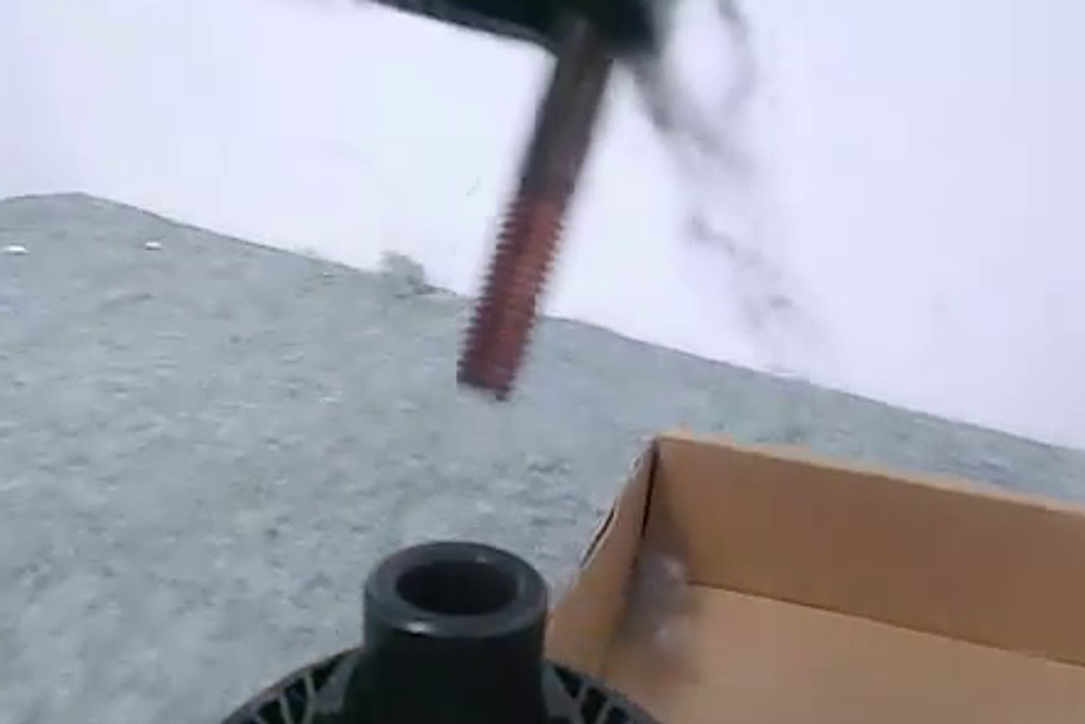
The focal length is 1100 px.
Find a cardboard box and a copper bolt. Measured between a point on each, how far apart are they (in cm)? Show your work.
Cardboard box: pixel (897, 654), depth ≈ 27.0 cm
Copper bolt: pixel (499, 335), depth ≈ 15.0 cm
Offset in the image plane ≈ 11.5 cm
Depth offset = 27.0 − 15.0 = 12.0 cm
Distance = √(offset in the image plane² + depth offset²) = √(11.5² + 12.0²) = 16.6 cm
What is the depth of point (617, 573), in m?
0.27
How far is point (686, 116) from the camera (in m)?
0.43
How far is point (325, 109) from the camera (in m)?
0.52
